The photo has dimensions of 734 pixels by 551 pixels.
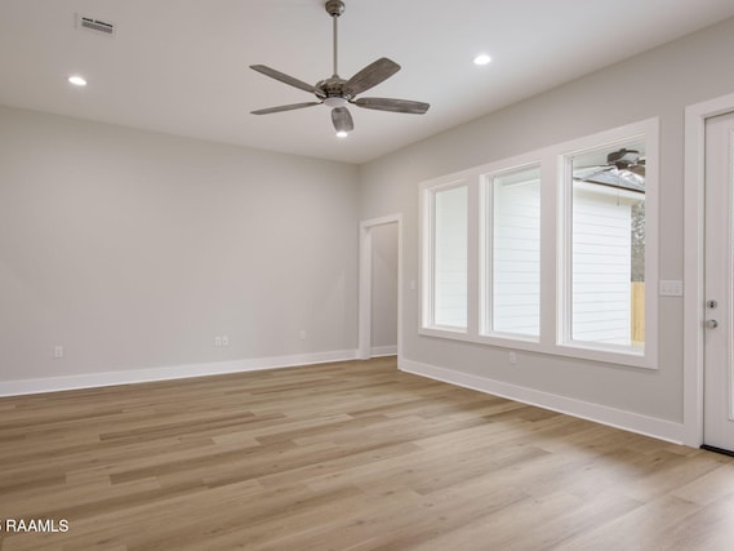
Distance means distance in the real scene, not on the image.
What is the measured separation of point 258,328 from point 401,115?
3.42m

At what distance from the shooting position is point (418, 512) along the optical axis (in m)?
2.33

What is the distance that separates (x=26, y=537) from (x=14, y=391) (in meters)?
3.46

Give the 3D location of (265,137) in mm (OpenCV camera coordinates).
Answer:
(-1329, -1799, 5803)

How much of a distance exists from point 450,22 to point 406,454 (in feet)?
10.2

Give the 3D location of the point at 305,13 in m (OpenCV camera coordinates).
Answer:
(-0.43, -1.82, 3.09)

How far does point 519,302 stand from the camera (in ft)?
15.8

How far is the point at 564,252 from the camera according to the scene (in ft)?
13.9

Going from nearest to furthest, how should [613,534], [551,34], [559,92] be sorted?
[613,534], [551,34], [559,92]

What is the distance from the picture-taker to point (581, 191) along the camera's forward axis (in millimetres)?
4234

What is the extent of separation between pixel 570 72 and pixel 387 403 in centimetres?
350

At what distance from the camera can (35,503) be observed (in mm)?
2419

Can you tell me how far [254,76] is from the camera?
405cm

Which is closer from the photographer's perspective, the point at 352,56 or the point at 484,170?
the point at 352,56

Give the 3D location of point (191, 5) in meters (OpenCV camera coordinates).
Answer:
(-1.19, -1.83, 3.02)

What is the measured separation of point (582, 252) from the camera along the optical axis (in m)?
4.23

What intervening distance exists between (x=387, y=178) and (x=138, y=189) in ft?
10.9

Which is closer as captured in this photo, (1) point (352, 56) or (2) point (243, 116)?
(1) point (352, 56)

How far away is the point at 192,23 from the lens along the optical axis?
3.23 m

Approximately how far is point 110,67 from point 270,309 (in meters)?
3.48

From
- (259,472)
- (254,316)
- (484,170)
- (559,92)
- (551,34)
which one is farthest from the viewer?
(254,316)

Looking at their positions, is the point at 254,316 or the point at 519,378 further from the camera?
the point at 254,316

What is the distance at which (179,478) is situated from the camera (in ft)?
8.98
